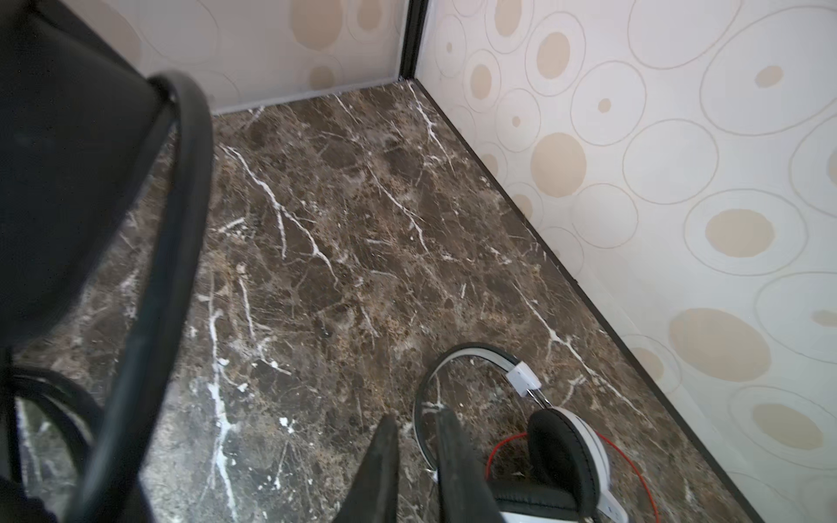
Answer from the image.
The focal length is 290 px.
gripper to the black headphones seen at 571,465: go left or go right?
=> Right
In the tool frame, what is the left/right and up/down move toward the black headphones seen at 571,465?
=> Right by 16.5 cm / down by 23.8 cm
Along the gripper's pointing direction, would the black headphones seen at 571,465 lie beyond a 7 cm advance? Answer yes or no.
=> Yes
